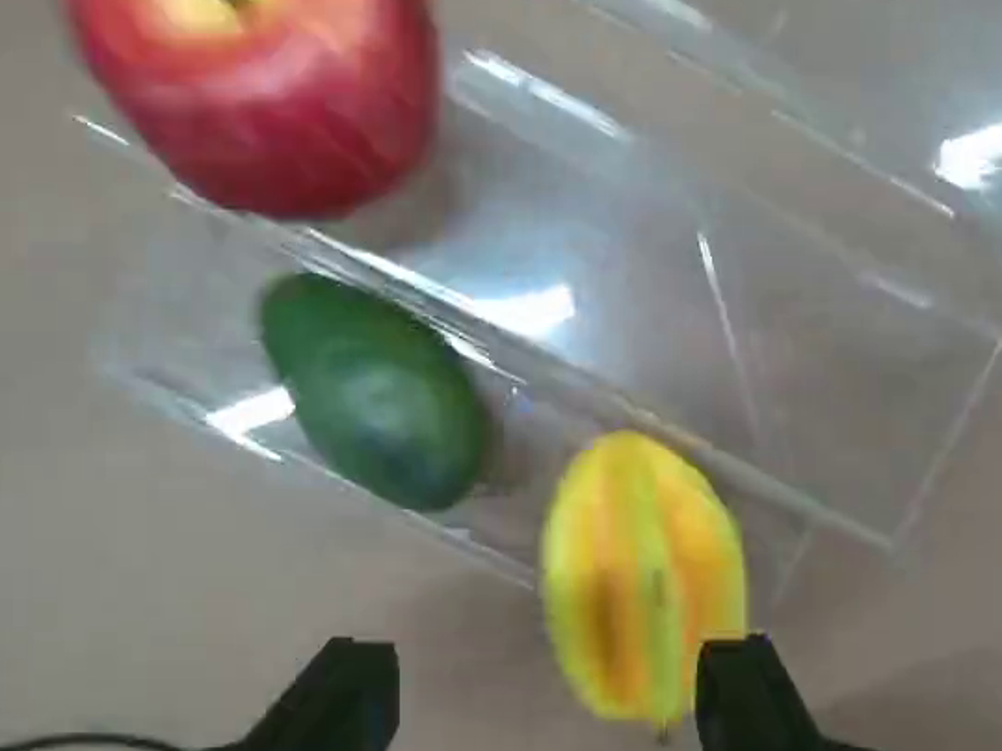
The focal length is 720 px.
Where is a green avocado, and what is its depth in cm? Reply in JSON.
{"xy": [374, 393], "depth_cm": 22.9}
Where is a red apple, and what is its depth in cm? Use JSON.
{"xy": [259, 84], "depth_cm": 14.7}
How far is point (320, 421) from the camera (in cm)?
23.2
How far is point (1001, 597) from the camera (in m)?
0.338
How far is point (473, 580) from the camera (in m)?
0.318
